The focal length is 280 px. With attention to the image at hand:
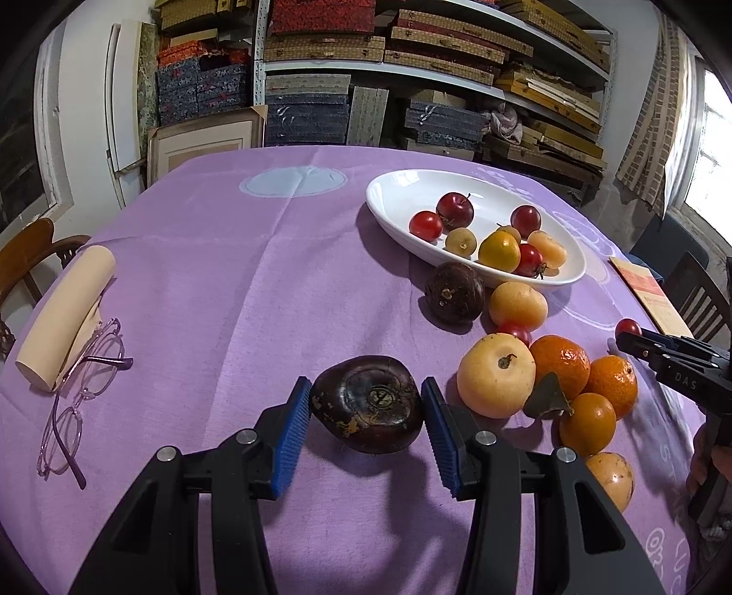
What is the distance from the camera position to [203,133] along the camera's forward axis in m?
0.938

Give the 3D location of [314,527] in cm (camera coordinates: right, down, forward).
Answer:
(-2.4, 9.6, 9.6)

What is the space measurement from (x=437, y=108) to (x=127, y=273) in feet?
4.522

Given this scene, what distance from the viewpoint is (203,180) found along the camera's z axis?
389 millimetres

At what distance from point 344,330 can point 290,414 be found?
0.311 ft

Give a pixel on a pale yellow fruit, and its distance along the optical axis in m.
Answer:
(497, 375), 0.127 m

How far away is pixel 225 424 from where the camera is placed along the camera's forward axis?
0.126m

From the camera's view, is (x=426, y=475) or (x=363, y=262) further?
(x=363, y=262)

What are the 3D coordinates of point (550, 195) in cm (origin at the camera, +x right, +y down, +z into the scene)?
(46.6, -29.6, 56.1)

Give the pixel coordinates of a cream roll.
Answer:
[64,321]

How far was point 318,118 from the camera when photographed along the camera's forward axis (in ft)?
3.511

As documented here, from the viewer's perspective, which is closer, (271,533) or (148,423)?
(271,533)

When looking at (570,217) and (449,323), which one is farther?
(570,217)

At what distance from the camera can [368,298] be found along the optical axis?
0.207 meters

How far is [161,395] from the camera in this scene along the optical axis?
130 mm

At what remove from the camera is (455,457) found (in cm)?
7.1

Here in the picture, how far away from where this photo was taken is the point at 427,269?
0.240 meters

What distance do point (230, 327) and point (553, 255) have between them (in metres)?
0.290

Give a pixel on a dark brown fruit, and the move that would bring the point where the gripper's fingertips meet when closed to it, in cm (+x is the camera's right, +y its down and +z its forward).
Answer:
[368, 405], offset (0.1, 0.1, -2.7)

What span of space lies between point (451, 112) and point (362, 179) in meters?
1.084

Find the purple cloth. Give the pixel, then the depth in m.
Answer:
[206, 298], 0.192 m
